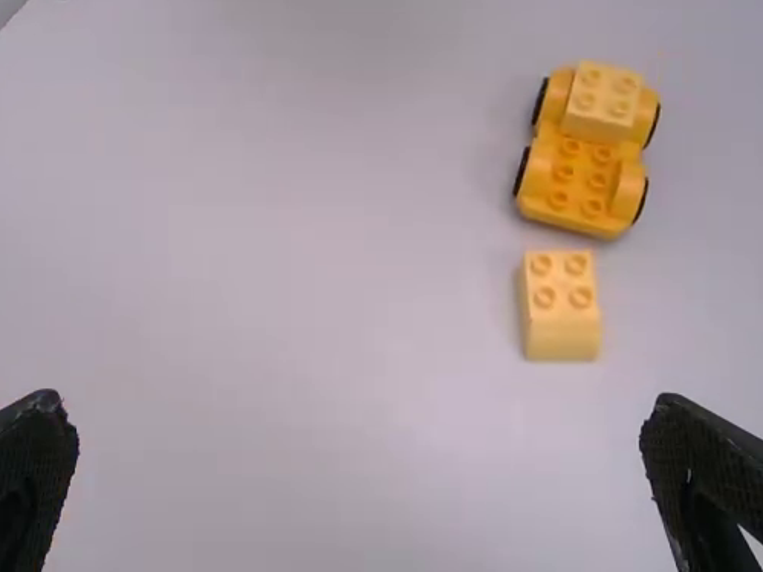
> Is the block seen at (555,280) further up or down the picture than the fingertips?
up
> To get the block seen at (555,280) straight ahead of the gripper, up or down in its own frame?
down
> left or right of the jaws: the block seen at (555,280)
right
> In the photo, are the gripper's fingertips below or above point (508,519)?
above
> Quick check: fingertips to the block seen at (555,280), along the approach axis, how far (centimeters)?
16.2
